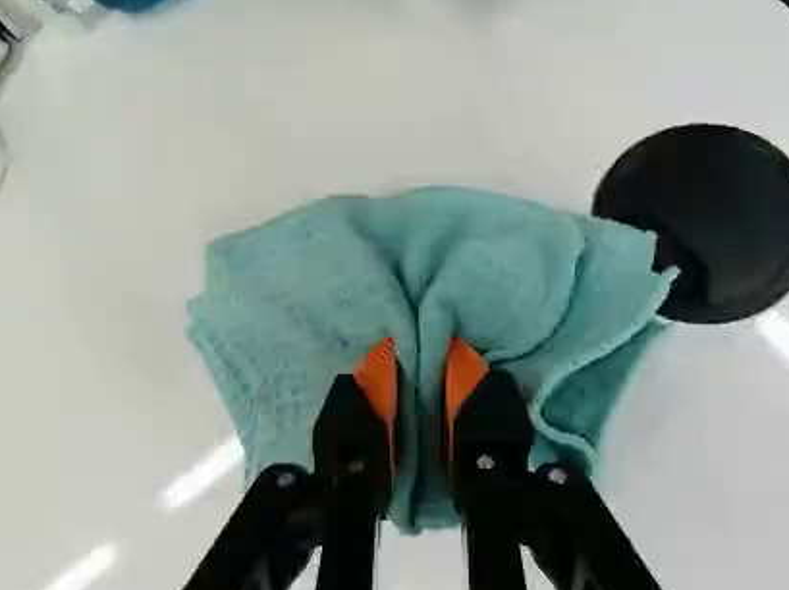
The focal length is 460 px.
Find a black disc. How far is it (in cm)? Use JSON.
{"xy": [728, 203], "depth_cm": 19.8}
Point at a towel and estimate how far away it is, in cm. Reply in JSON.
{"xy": [556, 294], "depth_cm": 16.7}
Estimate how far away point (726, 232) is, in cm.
19.7
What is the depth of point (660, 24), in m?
0.21
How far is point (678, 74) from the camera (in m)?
0.21
